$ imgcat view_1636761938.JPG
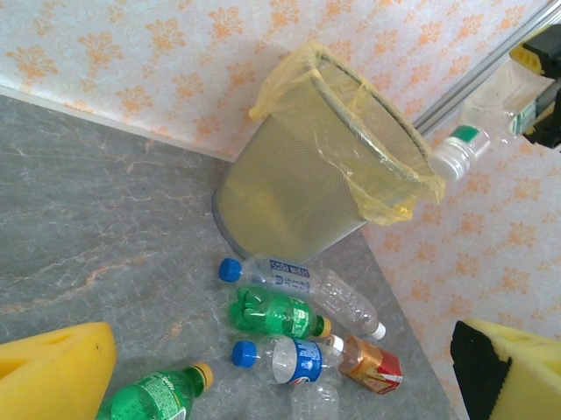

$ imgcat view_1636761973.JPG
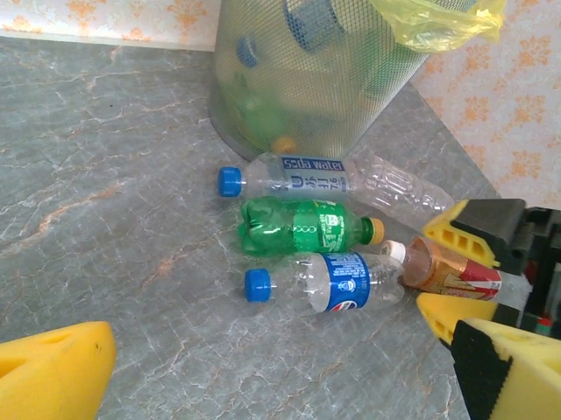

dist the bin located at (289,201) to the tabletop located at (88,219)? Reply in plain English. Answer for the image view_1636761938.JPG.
As the crow flies, the bin located at (289,201) to the tabletop located at (88,219) is 26.1 cm.
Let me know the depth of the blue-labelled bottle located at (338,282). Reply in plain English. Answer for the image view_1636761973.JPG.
Along the camera's viewing axis, the blue-labelled bottle located at (338,282) is 31.3 cm out.
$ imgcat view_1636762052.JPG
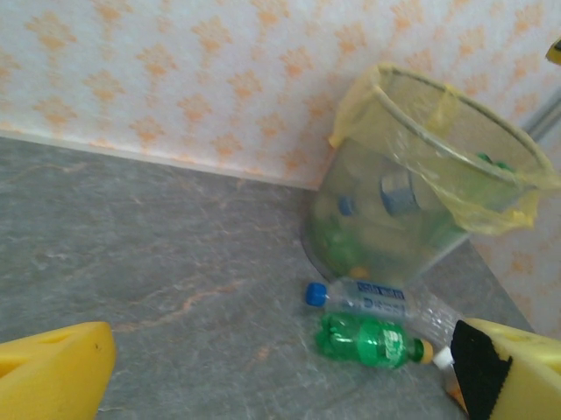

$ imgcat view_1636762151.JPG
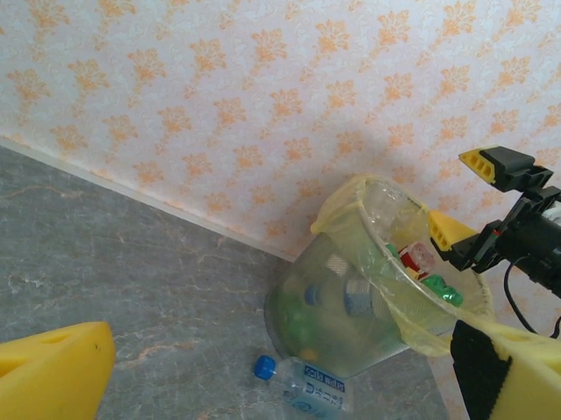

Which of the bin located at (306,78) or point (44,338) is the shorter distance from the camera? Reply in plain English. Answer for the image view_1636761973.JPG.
Between the bin located at (306,78) and point (44,338), the lens is nearest to point (44,338).
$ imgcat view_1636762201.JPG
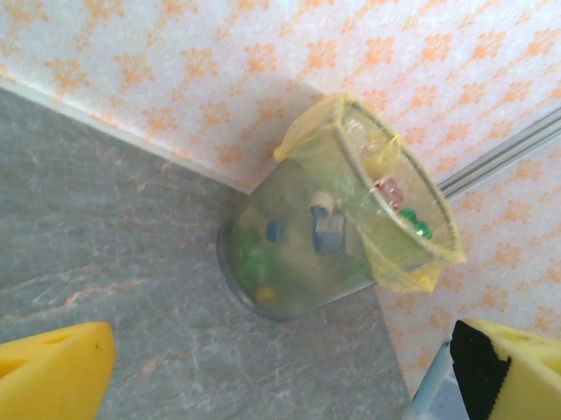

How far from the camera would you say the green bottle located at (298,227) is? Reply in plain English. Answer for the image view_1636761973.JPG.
The green bottle located at (298,227) sits 33.5 cm from the camera.
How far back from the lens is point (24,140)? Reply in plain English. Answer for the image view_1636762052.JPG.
The estimated depth of point (24,140) from the camera is 53.8 cm.
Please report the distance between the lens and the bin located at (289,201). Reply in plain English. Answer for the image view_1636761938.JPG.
The distance between the lens and the bin located at (289,201) is 48.0 cm.
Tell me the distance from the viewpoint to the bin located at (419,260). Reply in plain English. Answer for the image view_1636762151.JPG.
From the lens, the bin located at (419,260) is about 57.6 cm away.
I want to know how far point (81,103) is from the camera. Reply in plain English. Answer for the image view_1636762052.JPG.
In camera coordinates, point (81,103) has a depth of 55.3 cm.
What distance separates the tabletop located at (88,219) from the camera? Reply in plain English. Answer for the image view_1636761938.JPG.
From the lens, the tabletop located at (88,219) is about 43.0 cm away.
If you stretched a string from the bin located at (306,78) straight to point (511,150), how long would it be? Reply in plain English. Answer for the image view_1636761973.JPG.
Between the bin located at (306,78) and point (511,150), the distance is 49.5 cm.
